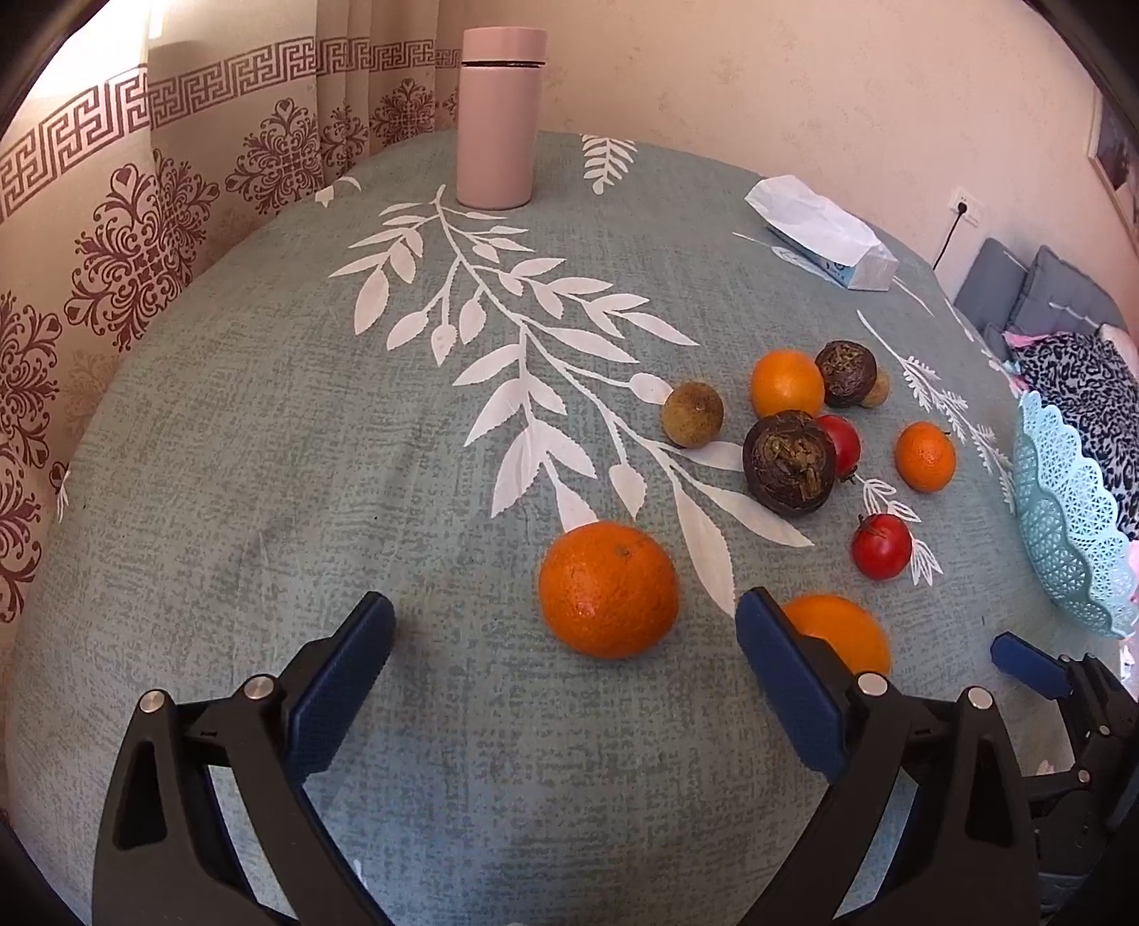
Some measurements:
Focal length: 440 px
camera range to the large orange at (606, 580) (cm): 10.6
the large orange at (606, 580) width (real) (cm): 3.7
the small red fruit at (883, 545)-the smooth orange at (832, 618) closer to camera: smooth orange
